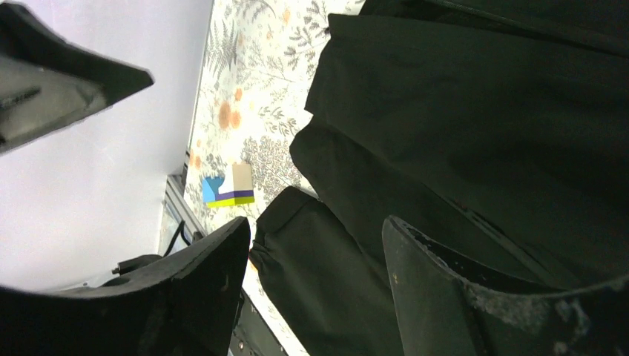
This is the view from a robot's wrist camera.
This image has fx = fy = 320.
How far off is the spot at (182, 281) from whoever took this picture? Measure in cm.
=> 7.5 centimetres
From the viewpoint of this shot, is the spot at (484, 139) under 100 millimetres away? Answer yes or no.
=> no
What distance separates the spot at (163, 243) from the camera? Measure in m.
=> 0.805 metres
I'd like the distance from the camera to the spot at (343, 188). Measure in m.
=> 0.299 metres
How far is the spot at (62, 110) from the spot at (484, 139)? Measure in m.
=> 0.266 metres
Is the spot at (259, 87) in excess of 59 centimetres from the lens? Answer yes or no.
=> no
